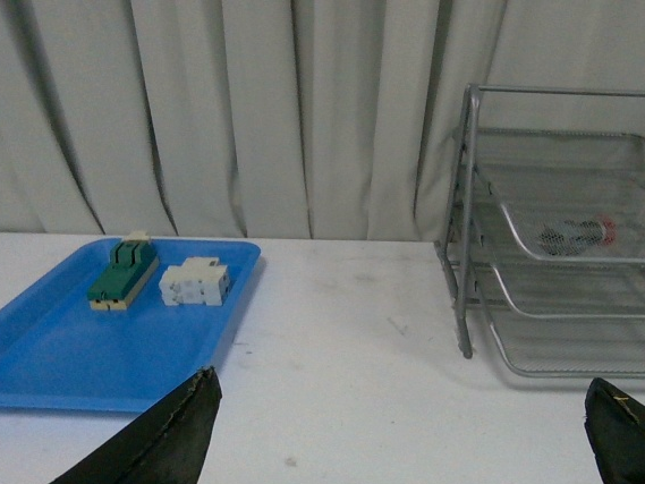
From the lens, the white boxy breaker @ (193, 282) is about 56.8 cm away.
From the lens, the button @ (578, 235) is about 41.2 cm away.
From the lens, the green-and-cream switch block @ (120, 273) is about 59.0 cm away.
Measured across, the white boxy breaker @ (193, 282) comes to 8.5 cm.
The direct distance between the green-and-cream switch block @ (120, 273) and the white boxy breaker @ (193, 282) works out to 10.6 cm.
